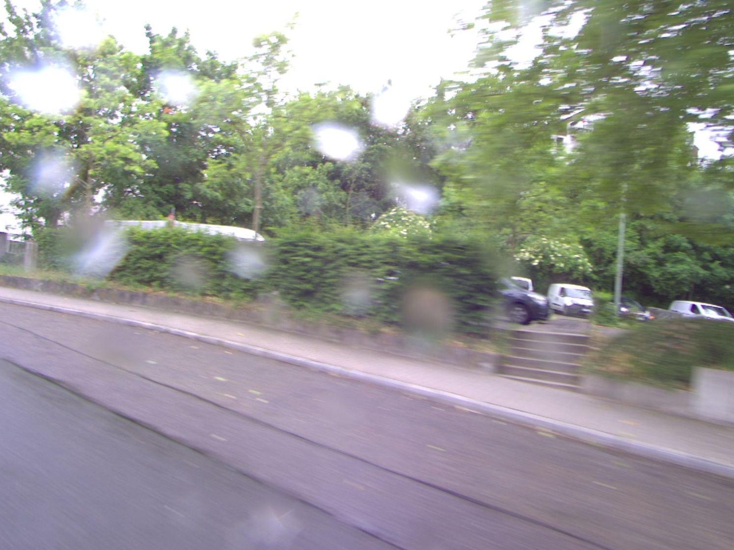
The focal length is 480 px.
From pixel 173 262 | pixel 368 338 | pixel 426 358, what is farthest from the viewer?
pixel 173 262

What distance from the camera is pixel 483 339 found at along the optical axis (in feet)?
32.3

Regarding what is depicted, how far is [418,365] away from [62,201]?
765 inches

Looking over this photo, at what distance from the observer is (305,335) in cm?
1110

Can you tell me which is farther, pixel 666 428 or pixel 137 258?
pixel 137 258

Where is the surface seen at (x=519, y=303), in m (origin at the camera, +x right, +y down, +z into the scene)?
(4.66, 0.84, 14.69)

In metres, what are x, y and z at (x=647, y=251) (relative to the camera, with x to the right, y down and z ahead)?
(17.11, -1.39, 29.09)

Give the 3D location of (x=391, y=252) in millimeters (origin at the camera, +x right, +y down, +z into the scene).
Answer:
(534, -467, 10579)

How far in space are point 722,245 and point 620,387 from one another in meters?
3.36

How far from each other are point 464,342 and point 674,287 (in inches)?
1072

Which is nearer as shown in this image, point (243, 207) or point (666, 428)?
point (666, 428)

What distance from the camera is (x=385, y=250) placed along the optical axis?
10791 millimetres

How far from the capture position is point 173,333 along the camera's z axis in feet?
33.4

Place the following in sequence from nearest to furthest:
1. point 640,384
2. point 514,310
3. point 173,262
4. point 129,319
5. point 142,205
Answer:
point 640,384 → point 129,319 → point 173,262 → point 514,310 → point 142,205

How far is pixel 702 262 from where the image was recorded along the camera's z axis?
97.5ft

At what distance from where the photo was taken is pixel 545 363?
8868 millimetres

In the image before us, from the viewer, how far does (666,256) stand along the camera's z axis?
30.1m

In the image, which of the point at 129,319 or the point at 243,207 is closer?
the point at 129,319

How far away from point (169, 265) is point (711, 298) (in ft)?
109

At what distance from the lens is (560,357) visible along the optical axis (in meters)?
9.04

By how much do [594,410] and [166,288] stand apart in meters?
11.5

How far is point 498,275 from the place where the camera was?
9600 millimetres

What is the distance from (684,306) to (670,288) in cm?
151
